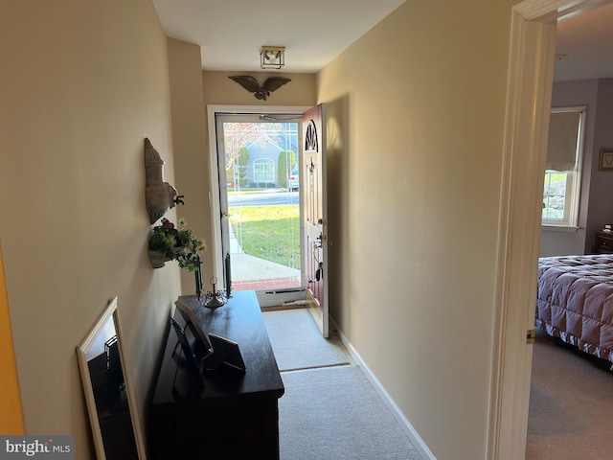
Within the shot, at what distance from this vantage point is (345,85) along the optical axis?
3.38m

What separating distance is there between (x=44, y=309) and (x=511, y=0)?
169 centimetres

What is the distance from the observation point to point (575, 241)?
5367mm

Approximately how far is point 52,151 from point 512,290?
60.1 inches

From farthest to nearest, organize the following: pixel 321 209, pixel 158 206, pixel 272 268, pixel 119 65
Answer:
1. pixel 272 268
2. pixel 321 209
3. pixel 158 206
4. pixel 119 65

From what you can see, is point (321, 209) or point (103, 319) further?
point (321, 209)

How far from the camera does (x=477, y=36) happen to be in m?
1.67

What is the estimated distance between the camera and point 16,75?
65 cm

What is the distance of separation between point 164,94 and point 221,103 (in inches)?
57.2

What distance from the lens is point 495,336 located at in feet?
5.39

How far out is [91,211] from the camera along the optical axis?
101 centimetres

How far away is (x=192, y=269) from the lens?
2262 millimetres

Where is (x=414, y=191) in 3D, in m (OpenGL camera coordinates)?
(0.60, 0.22, -2.29)

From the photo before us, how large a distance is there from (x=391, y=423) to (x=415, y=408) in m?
0.29

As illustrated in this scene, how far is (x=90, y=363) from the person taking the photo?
939mm

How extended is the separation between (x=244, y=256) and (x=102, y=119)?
356 cm

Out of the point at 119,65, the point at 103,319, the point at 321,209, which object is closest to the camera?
the point at 103,319

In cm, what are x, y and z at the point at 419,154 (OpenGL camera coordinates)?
(60, 40, -221)

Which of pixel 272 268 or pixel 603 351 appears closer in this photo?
pixel 603 351

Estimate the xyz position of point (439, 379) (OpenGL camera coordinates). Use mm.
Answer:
(672, -759, -2094)

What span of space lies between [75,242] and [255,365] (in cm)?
103

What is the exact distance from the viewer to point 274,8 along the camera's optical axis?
7.86 ft

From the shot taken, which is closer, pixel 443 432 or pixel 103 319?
pixel 103 319
